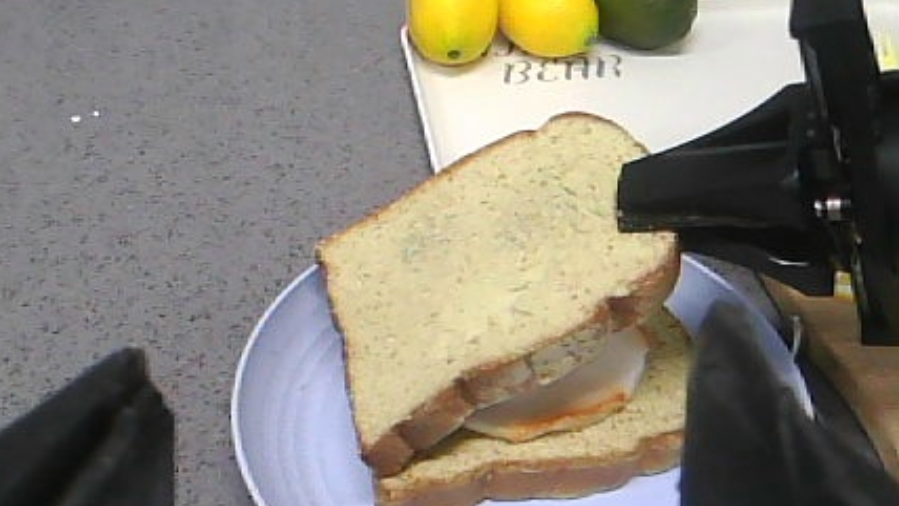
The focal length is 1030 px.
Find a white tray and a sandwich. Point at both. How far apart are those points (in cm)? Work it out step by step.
White tray: pixel (738, 53), depth ≈ 69.6 cm
Sandwich: pixel (519, 353), depth ≈ 36.4 cm
Difference across the image ≈ 22.9 cm
Depth difference = 69.6 - 36.4 = 33.2 cm
Total distance = √(difference across the image² + depth difference²) = √(22.9² + 33.2²) = 40.3 cm
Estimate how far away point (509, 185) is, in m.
0.42
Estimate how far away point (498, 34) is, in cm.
71.4
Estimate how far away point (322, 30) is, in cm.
72.4
